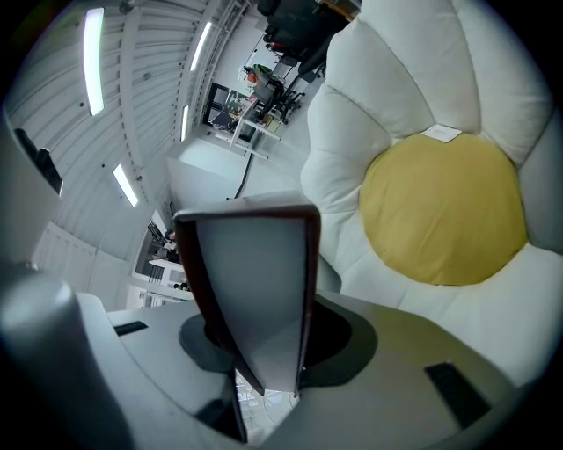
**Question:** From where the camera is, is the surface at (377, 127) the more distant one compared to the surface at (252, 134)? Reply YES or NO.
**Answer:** NO

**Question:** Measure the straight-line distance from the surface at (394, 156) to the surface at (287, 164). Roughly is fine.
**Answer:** approximately 1.4 m

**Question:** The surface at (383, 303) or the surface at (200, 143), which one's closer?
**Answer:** the surface at (383, 303)

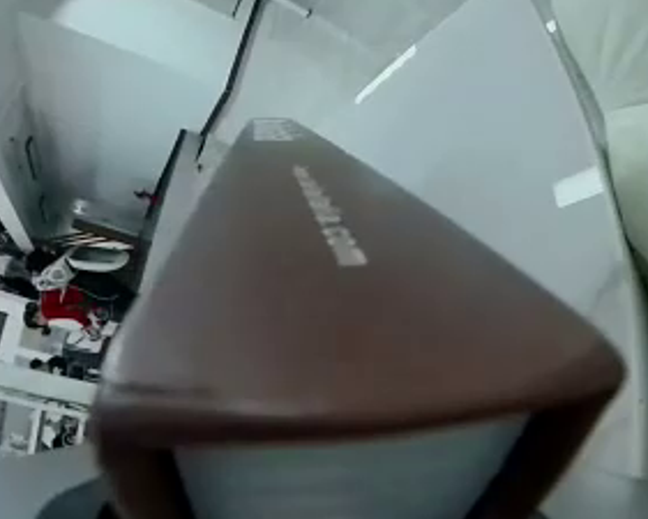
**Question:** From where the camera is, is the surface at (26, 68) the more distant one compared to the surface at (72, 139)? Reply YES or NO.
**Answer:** NO

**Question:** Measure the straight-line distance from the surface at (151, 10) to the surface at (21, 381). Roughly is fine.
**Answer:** approximately 4.5 m

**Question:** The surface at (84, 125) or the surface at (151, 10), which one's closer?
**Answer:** the surface at (151, 10)

